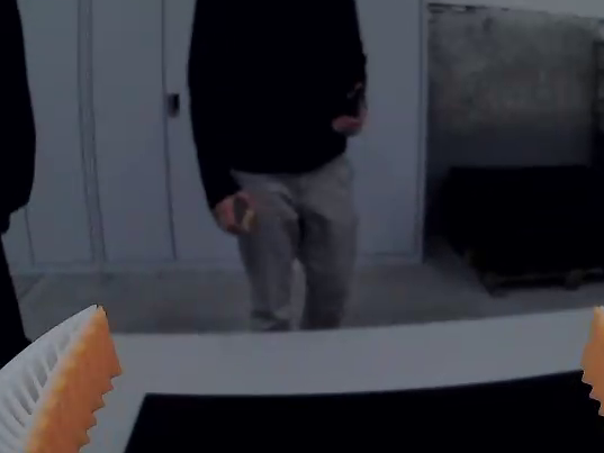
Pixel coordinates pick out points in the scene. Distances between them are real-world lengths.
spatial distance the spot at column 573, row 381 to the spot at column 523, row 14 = 3.41m
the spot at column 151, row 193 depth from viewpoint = 3.52m
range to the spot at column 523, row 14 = 3.67m
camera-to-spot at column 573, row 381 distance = 0.87m
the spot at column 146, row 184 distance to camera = 3.51m
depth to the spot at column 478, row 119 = 3.87m
